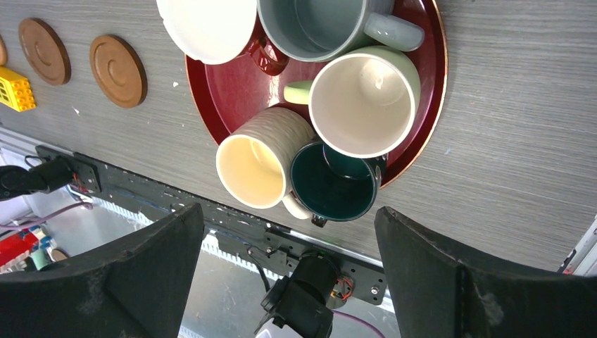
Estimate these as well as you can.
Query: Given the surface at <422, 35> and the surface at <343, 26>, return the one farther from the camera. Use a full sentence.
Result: Ranking the surface at <422, 35> and the surface at <343, 26> by depth, the farther comes out as the surface at <343, 26>.
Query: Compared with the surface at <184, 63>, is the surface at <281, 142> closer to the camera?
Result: yes
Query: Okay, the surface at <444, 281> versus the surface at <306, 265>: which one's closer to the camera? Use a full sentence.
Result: In the comparison between the surface at <444, 281> and the surface at <306, 265>, the closer to the camera is the surface at <444, 281>.
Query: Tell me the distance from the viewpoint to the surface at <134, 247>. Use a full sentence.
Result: As far as I can tell, the surface at <134, 247> is 0.088 meters from the camera.
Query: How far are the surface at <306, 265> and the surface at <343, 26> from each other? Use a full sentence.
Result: Between the surface at <306, 265> and the surface at <343, 26>, the distance is 0.308 meters.
